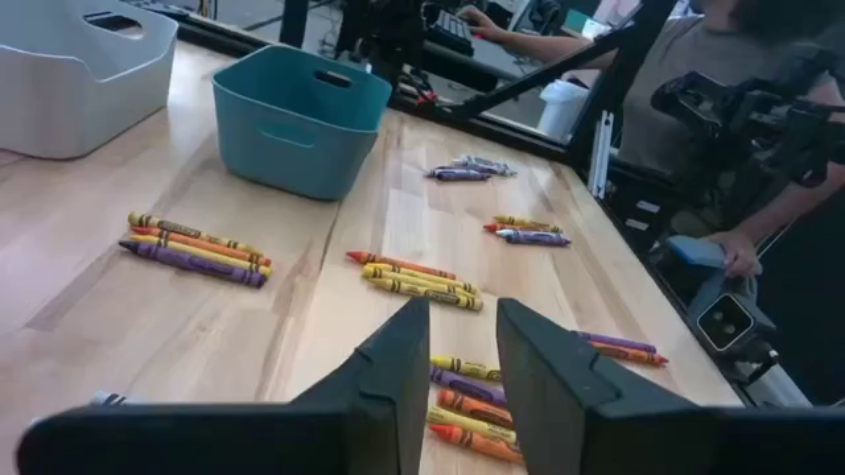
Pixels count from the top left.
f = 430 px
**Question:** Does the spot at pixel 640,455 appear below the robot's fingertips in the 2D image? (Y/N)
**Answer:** Y.

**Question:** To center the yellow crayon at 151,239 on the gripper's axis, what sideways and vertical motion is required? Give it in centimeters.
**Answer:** Left: 19 centimeters and down: 4 centimeters.

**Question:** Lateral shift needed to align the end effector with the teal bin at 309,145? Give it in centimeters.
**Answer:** Left: 11 centimeters.

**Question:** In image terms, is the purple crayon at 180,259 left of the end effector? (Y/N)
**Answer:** Y.

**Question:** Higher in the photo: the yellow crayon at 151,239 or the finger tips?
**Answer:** The yellow crayon at 151,239.

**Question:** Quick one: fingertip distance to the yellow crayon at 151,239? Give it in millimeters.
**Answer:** About 258 millimeters.

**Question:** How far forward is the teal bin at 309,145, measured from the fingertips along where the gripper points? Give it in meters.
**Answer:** About 0.26 meters.

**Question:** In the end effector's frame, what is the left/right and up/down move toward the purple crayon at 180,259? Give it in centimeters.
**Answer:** Left: 17 centimeters and down: 5 centimeters.

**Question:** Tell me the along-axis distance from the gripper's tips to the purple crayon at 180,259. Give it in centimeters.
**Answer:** About 16 centimeters.

